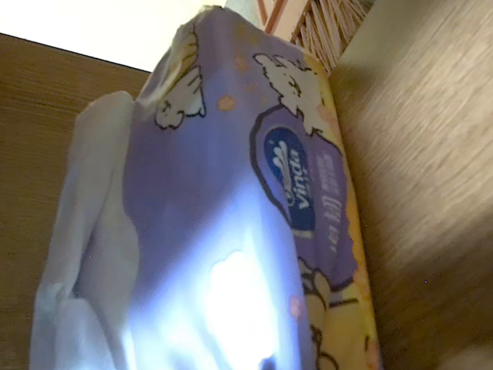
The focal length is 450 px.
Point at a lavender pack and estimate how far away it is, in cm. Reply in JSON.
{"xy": [207, 224], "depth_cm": 10.6}
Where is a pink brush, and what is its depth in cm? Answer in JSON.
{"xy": [314, 9], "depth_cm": 22.1}
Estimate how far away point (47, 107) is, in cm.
24.1
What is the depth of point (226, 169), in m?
0.108
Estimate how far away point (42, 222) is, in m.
0.203
